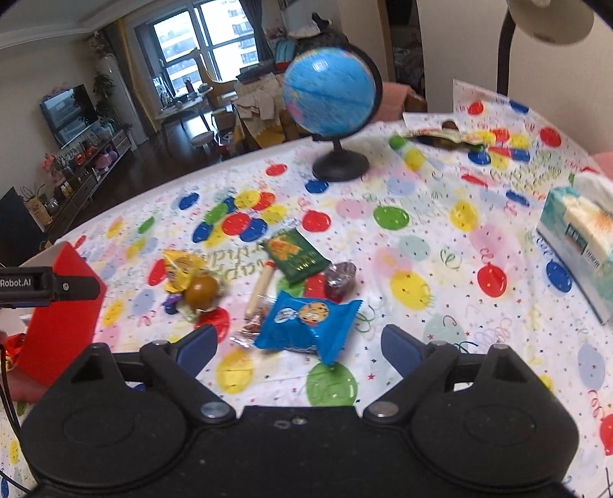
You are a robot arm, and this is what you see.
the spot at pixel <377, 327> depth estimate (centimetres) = 26.0
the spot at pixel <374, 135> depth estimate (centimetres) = 51.9
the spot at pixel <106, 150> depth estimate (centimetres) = 305.6
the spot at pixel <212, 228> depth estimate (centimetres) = 42.6
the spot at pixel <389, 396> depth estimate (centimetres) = 6.2
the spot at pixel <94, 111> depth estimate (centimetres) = 300.9
